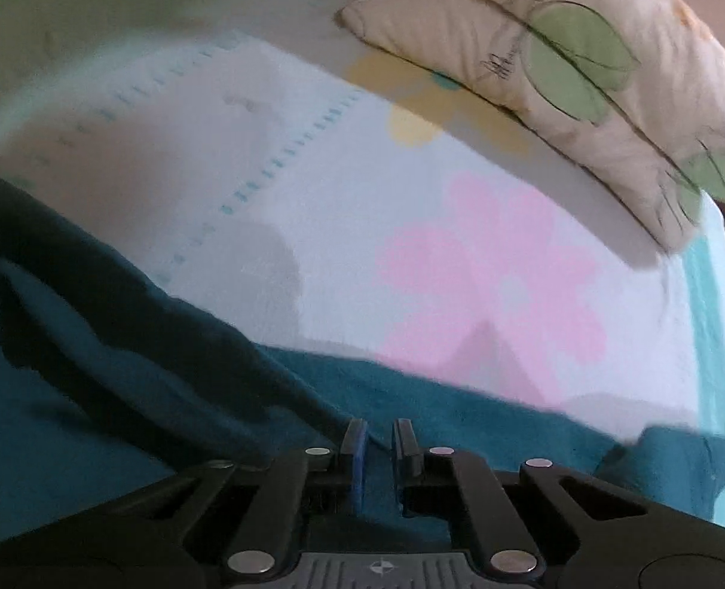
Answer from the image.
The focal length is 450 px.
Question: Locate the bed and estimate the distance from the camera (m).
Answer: 325,180, 0.353 meters

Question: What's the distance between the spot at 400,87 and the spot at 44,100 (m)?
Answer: About 0.375 meters.

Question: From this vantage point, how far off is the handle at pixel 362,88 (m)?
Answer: I don't see the handle anywhere in the frame.

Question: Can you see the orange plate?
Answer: No.

